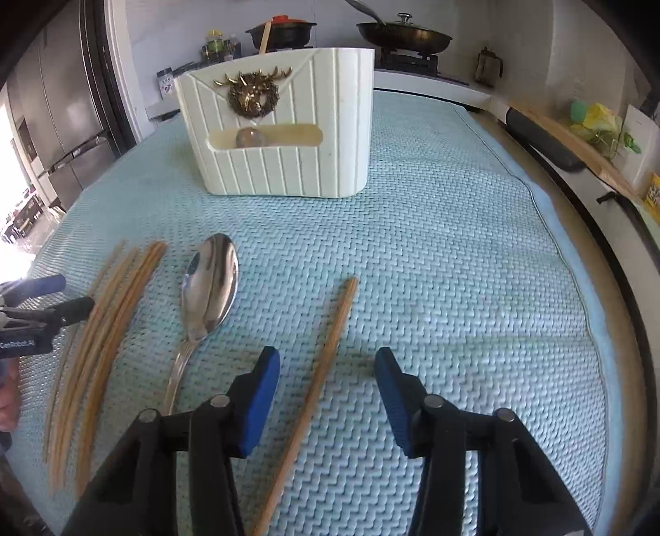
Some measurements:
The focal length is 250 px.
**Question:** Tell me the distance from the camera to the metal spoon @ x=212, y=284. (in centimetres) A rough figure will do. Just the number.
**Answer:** 14

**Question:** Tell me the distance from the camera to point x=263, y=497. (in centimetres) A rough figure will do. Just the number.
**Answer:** 9

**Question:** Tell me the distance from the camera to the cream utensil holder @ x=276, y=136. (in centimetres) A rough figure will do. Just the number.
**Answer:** 16

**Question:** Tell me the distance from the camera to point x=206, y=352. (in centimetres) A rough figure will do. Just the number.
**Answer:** 13

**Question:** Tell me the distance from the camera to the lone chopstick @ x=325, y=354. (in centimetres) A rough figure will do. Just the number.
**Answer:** 13

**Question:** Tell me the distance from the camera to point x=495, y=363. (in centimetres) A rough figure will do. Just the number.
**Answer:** 12

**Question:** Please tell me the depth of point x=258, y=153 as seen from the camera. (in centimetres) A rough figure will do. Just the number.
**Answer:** 17

